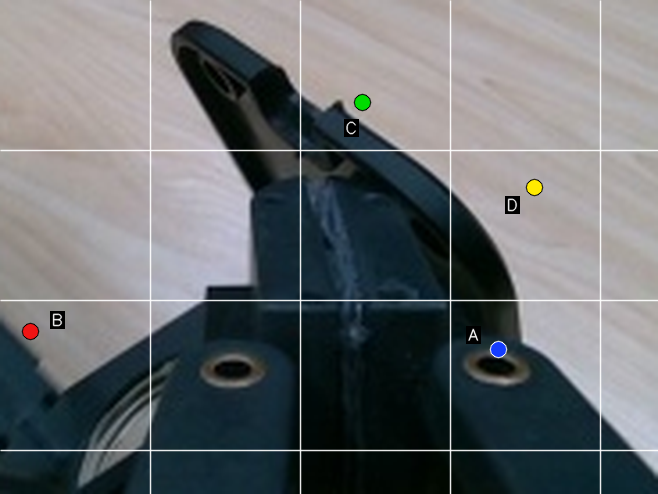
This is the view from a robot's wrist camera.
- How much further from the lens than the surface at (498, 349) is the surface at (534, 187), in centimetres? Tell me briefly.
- About 24.8 centimeters.
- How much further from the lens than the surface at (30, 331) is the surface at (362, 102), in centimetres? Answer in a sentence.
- The surface at (362, 102) is 8.0 centimeters farther back.
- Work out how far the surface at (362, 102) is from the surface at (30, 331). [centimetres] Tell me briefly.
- Looks like 17.8 centimeters.
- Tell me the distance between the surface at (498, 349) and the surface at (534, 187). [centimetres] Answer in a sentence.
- It's about 25.9 centimeters.
